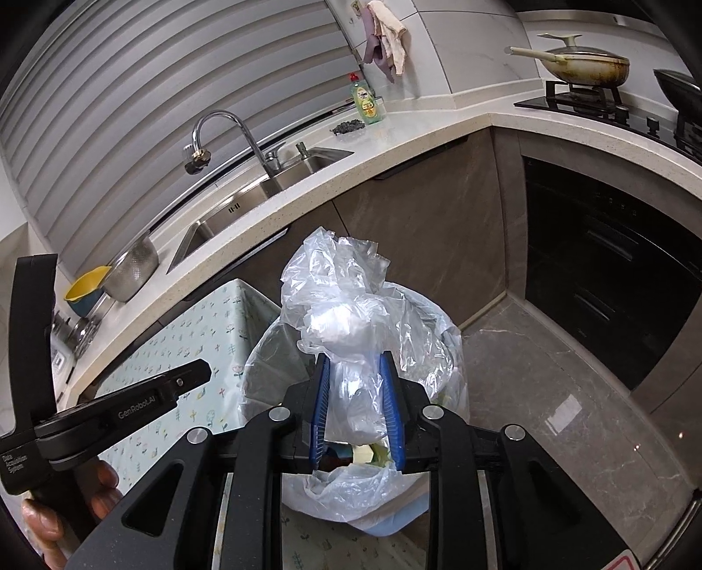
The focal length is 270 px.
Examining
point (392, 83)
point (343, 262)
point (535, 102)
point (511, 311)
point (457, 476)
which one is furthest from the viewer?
point (511, 311)

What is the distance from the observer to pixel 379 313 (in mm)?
132

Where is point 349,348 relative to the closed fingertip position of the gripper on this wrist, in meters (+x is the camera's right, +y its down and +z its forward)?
(-0.003, -0.011, -0.001)

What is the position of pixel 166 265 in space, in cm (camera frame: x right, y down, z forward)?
(-54.1, -8.5, 65.3)

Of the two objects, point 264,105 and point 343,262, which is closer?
point 343,262

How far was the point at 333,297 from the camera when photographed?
140 millimetres

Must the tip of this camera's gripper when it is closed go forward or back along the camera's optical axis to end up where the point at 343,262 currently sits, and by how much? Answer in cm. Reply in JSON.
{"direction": "forward", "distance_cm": 2.3}

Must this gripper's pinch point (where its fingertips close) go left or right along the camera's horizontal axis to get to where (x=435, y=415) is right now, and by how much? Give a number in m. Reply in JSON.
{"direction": "right", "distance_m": 0.024}

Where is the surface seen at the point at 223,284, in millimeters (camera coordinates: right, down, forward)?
(-282, -24, 549)

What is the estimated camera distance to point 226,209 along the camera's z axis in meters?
0.904

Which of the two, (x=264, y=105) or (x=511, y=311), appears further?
(x=511, y=311)

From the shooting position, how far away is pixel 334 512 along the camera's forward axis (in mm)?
163

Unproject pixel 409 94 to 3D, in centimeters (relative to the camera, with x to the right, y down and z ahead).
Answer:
(20.8, -73.7, 78.2)

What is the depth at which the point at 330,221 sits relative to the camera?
0.581 m

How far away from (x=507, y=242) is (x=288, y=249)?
74.4 centimetres

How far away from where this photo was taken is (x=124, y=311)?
0.593 meters

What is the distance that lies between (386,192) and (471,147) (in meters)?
0.287

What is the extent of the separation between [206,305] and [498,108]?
0.893m

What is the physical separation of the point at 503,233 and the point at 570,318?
15.26 inches

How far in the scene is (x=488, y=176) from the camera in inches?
26.45

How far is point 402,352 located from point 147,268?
2.755 feet

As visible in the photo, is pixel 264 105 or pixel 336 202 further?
pixel 264 105

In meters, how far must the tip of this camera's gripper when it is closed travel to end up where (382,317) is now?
0.029

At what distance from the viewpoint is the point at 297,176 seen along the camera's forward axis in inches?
35.26

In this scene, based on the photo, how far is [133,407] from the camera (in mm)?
83

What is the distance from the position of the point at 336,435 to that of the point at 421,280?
0.696m

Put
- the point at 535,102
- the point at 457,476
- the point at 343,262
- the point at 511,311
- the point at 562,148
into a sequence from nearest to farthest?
1. the point at 457,476
2. the point at 343,262
3. the point at 562,148
4. the point at 535,102
5. the point at 511,311
